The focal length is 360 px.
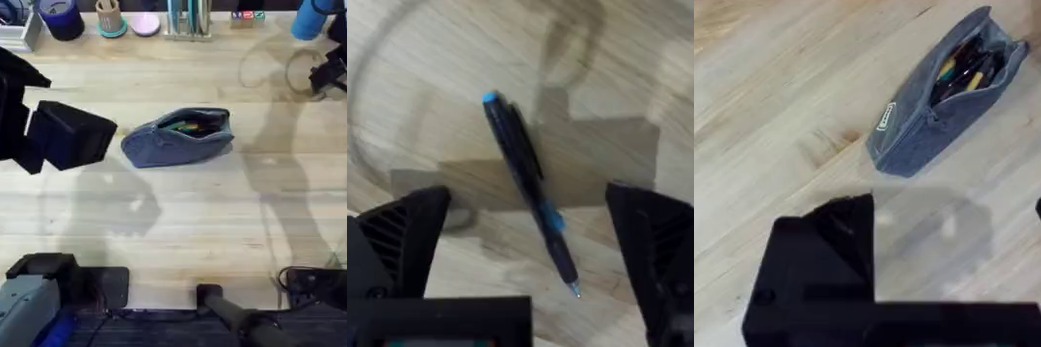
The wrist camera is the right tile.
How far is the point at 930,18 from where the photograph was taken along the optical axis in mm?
500

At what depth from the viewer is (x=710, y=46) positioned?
0.500 meters

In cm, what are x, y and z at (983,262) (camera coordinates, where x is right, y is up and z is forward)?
(15.0, -11.5, 46.3)

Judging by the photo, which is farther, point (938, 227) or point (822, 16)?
point (822, 16)

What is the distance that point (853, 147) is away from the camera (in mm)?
481

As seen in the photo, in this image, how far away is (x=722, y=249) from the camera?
18.45 inches

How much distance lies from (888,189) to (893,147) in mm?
86

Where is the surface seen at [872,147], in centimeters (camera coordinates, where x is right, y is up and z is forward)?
(0.6, 3.2, 45.3)

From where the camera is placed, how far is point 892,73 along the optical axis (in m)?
0.492

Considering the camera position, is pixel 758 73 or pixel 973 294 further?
pixel 758 73

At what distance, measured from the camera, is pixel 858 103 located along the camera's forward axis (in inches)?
19.21

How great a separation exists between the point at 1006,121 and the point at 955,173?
0.101 m

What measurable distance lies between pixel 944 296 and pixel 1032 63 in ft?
1.098

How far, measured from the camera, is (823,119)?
486mm

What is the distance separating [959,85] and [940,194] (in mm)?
142

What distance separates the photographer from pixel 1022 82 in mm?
489

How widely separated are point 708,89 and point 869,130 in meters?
0.225

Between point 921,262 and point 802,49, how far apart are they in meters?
0.328

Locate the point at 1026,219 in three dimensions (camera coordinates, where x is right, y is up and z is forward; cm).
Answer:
(20.9, -6.1, 46.8)

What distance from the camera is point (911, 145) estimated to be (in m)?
0.411

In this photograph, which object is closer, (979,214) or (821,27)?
(979,214)
